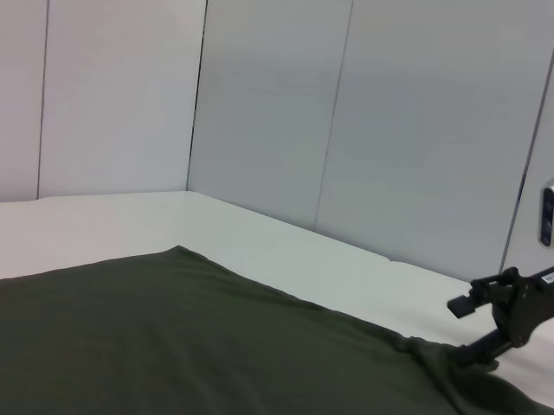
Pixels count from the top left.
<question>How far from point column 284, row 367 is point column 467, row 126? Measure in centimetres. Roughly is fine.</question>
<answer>61 cm</answer>
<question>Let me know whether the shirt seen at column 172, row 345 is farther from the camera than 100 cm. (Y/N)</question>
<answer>N</answer>
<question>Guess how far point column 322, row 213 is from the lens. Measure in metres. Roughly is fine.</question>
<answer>1.14 m</answer>
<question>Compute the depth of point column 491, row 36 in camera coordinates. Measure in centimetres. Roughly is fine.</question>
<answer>91 cm</answer>
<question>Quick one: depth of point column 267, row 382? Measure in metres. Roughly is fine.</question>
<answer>0.51 m</answer>
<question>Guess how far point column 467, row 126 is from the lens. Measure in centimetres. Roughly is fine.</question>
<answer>94 cm</answer>
